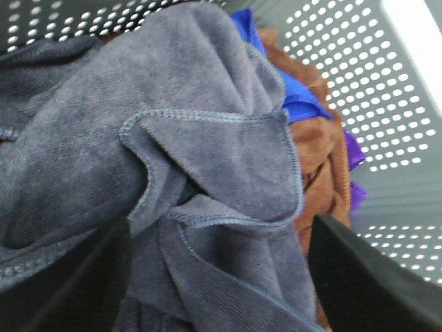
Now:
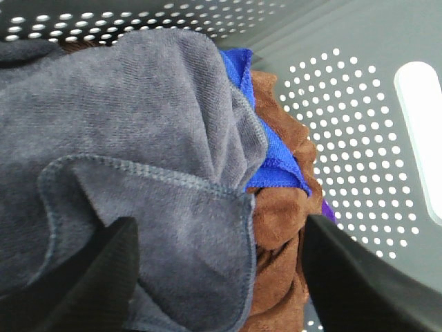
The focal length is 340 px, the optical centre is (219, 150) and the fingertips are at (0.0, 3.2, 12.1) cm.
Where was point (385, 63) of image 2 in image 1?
out of view
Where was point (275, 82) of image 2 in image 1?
[277, 35]
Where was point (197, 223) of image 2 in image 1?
[245, 148]
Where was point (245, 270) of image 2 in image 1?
[292, 173]
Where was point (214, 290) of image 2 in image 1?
[272, 195]
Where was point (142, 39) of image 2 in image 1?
[161, 17]
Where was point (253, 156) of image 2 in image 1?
[275, 96]
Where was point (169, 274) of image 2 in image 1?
[234, 190]
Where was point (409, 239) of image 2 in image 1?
[427, 142]
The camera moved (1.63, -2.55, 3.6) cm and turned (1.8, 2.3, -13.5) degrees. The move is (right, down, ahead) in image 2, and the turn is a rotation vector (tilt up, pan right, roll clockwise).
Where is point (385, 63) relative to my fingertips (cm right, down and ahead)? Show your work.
In image 1: out of view, so can't triangulate
Estimated depth ≈ 23.9 cm
Right of the camera ≈ 11.5 cm
Down from the camera ≈ -6.0 cm
Offset = (right, down, depth) - fingertips = (11.5, -6.0, 23.9) - (0.0, 3.2, 12.1) = (11.5, -9.2, 11.8) cm
If I closed now, would that point be between the fingertips? no
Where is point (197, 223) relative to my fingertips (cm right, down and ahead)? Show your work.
In image 1: (245, 148)
Lens distortion: small
With the camera's turn undone = (245, 148) rotated by (-1.8, -2.3, 13.5) degrees = (230, 163)
Parallax in y = 163 - 223 = -60 px
Pixels from centre = 163 - 150 = 13 px
Depth = (focal length × move down - pixels from centre × move ahead) / parallax = (340 × (-2.55) - 13 × 3.6) / (-60) = (-867 - 46.8) / (-60) = -913.8 / (-60) = 15.2 cm
Right of the camera = (x - centre x) × depth / focal length = (197 - 219) × 15.2 / 340 = -1.0 cm
Down from the camera = (y - centre y) × depth / focal length = (223 - 150) × 15.2 / 340 = 3.3 cm
Offset = (right, down, depth) - fingertips = (-1.0, 3.3, 15.2) - (0.0, 3.2, 12.1) = (-1.0, 0.1, 3.1) cm
If I closed now, would that point be between the fingertips? no
